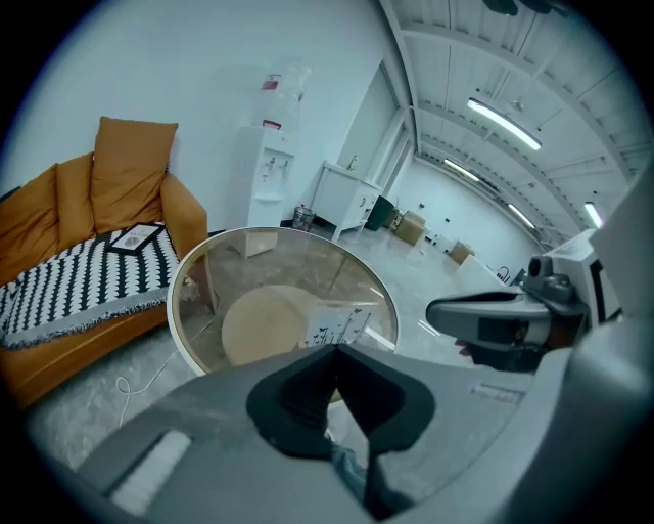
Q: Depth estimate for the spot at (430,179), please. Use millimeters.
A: Approximately 3930 millimeters
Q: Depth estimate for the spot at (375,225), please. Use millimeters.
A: Approximately 2746 millimeters
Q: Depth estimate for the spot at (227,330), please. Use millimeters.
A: Approximately 427 millimeters
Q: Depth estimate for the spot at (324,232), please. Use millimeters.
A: Approximately 1871 millimeters
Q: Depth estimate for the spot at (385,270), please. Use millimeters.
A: Approximately 1664 millimeters
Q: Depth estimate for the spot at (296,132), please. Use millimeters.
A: Approximately 993 millimeters
